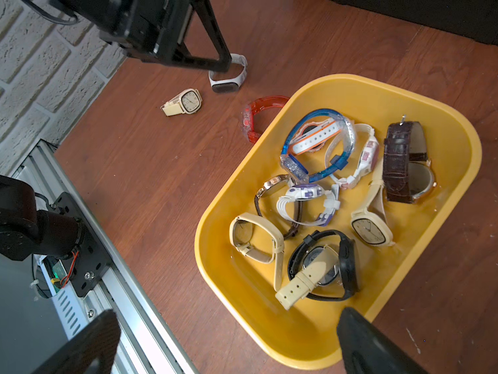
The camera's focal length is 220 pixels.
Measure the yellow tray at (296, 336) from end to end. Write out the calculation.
Real size ≈ 23.9 cm
Opposite edges: (243, 327), (416, 94)
Size in pixels = √((416 − 243)² + (327 − 94)²) = 290 px
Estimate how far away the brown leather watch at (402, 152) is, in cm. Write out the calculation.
Real size ≈ 7.3 cm
Opposite edges: (396, 123), (413, 202)
Size in pixels = √((413 − 396)² + (202 − 123)²) = 81 px
Depth = focal length × real size ÷ size in pixels = 220 × 7.3 ÷ 81 = 19.8 cm
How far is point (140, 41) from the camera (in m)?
0.18
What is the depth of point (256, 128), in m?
0.33
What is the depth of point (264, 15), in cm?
39.3
